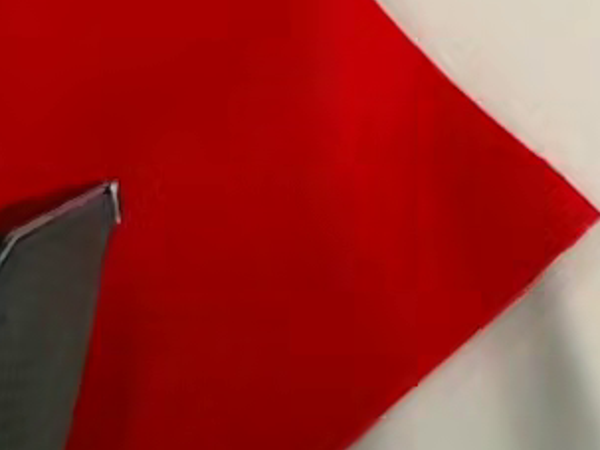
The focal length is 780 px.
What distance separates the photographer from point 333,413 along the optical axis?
0.429 ft

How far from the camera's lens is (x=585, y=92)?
14.8 centimetres

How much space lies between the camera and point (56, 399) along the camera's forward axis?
0.08 m

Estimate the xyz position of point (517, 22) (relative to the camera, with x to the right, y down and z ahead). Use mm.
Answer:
(46, -42, 157)

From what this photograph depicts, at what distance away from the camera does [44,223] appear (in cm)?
8.1

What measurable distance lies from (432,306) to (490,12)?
6.5 centimetres

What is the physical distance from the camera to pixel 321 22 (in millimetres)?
160

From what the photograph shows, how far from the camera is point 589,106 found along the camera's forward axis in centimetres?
14.7

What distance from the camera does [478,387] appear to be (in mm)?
130

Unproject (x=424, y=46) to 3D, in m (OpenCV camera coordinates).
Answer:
(0.026, -0.037, 0.156)

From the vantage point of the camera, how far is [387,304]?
13.6cm

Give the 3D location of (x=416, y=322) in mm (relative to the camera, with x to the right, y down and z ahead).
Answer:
(20, 16, 135)

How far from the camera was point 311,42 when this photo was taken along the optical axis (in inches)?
6.23
